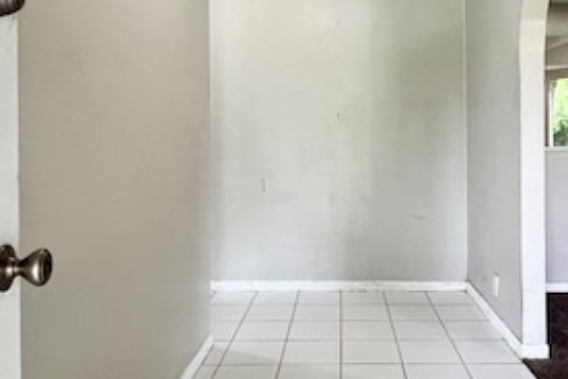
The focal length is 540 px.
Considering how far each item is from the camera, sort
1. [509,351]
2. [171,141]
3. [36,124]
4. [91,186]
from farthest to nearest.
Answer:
[509,351] > [171,141] > [91,186] > [36,124]

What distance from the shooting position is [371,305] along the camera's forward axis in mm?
3764

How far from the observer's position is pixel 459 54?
3883 millimetres

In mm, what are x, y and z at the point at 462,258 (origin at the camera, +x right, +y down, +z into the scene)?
(1346, 501, 4010)

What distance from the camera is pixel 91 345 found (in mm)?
1680

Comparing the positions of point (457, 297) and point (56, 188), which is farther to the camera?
point (457, 297)

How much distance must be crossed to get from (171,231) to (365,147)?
6.64ft

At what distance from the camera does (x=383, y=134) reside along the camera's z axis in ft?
13.1

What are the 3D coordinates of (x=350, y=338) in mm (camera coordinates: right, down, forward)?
(401, 840, 3185)

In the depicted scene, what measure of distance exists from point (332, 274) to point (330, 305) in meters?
0.38

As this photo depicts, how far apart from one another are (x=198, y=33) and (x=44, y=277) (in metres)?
2.12

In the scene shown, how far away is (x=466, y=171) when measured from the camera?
12.9ft

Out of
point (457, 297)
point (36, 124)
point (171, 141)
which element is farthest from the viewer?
point (457, 297)

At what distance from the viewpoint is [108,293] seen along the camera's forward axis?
1776 millimetres

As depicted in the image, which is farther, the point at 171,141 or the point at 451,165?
the point at 451,165

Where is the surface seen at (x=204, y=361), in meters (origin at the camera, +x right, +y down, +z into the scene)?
(-0.39, 0.87, 2.95)

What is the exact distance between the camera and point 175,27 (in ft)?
7.89

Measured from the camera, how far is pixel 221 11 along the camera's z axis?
403 cm

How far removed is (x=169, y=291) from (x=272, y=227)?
1809mm

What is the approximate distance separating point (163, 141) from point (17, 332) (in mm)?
1395

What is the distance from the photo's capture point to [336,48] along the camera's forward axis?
3978 mm

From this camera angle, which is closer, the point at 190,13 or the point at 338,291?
the point at 190,13

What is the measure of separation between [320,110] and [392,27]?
2.69ft
